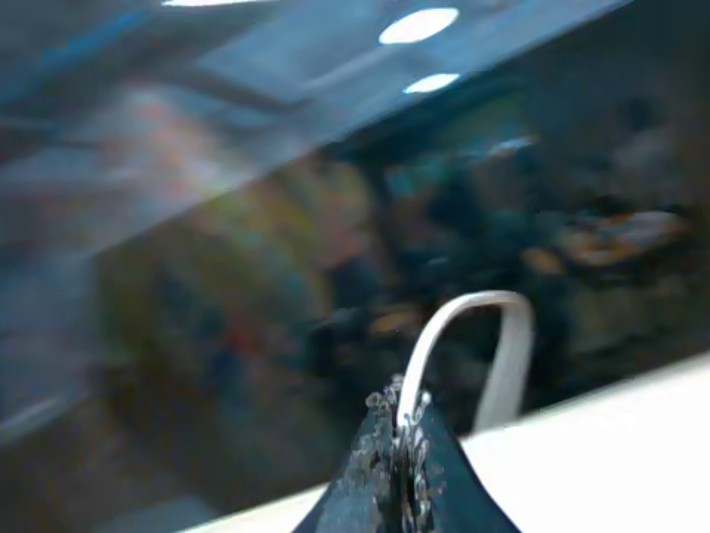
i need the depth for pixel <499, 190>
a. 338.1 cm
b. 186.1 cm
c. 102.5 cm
c
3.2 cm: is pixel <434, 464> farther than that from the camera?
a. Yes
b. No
a
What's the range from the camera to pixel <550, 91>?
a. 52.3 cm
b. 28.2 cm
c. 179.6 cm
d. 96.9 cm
d
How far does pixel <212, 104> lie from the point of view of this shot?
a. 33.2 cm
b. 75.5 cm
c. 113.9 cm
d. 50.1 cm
c
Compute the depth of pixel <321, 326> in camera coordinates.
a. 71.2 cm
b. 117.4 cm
b
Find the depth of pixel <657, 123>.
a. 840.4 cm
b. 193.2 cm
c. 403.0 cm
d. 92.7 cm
d
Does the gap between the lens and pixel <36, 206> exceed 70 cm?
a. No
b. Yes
b
